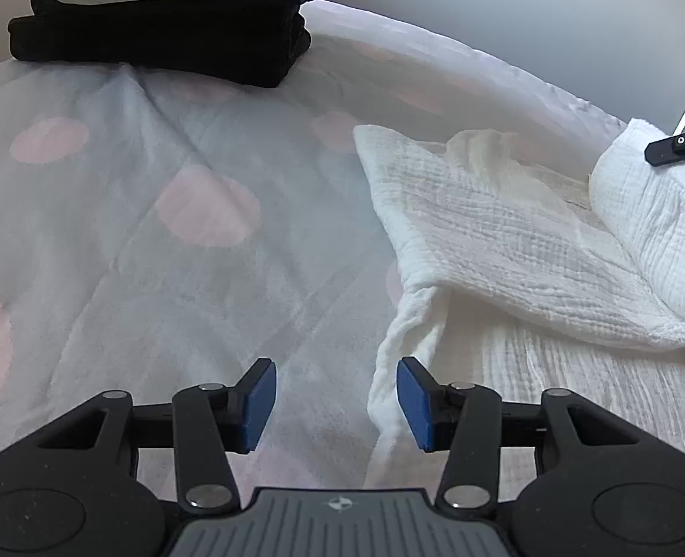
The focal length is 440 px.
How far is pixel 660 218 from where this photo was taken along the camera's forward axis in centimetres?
27.4

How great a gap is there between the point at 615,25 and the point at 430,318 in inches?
79.35

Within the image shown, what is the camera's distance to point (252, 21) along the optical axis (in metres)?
0.369

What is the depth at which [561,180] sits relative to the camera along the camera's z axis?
45.3cm

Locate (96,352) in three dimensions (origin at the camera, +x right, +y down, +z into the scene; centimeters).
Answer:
(-10.9, 3.4, 17.1)

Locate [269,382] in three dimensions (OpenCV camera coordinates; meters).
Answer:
(-0.022, 0.032, 0.130)

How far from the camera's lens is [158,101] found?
1.141 ft

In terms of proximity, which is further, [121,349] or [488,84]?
[488,84]

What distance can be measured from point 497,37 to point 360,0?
61.2 centimetres

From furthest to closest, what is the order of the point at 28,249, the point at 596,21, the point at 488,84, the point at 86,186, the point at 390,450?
the point at 596,21
the point at 488,84
the point at 86,186
the point at 28,249
the point at 390,450

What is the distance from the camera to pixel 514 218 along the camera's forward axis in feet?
1.016

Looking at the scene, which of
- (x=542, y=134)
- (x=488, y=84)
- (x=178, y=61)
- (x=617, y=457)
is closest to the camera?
(x=617, y=457)

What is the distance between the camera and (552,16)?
4.885 feet

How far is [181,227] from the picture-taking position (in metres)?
0.243

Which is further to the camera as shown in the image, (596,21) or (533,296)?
(596,21)

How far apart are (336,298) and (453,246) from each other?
3.24 inches

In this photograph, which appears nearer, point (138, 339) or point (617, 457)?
point (617, 457)

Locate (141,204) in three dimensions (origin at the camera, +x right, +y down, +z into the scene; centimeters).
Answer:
(-12.3, -4.4, 24.7)

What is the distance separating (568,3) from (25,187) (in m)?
2.025

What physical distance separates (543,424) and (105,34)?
1.594 ft

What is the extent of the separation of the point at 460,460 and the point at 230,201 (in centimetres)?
23.4

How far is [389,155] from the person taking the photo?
32.3 centimetres

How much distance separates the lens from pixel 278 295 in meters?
0.228
